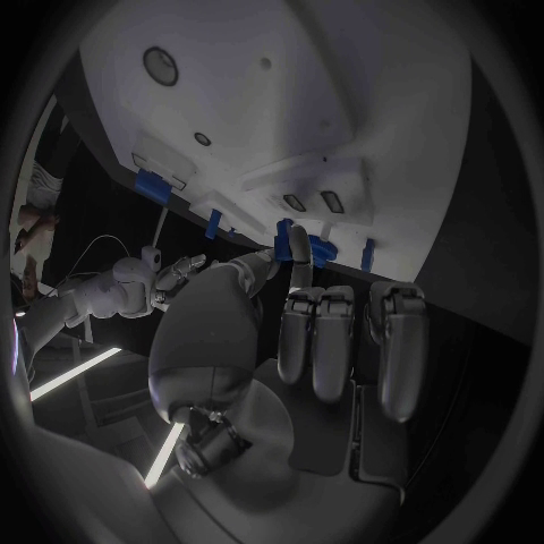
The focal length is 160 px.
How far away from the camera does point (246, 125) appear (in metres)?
0.07

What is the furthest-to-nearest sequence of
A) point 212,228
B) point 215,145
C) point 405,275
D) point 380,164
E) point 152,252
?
point 152,252, point 212,228, point 405,275, point 215,145, point 380,164

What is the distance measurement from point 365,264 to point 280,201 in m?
0.10

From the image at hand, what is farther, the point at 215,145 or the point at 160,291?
the point at 160,291

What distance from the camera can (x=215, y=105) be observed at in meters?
0.06

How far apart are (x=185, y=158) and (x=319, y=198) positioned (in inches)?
5.45

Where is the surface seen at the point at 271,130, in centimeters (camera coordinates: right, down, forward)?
(-0.2, -5.7, 6.5)

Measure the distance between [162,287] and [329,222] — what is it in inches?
12.46

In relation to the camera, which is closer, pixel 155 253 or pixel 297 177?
pixel 297 177

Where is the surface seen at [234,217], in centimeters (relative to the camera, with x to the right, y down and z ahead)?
(-6.1, -6.7, 22.1)

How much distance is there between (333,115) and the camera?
0.149ft

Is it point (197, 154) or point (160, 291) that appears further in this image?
point (160, 291)

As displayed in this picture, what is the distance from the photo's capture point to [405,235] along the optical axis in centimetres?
9.9

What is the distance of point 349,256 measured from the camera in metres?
0.21

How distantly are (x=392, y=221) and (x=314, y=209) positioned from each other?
64 mm

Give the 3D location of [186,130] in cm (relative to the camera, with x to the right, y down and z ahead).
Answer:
(-6.1, -7.9, 7.9)

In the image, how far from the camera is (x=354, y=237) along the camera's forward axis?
0.495 ft

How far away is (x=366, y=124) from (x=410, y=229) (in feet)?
0.26

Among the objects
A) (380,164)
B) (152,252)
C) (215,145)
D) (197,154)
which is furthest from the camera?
(152,252)

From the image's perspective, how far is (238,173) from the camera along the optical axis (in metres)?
0.12

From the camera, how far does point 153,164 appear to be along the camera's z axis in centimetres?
11.5

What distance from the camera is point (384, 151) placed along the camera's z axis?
5.4 cm
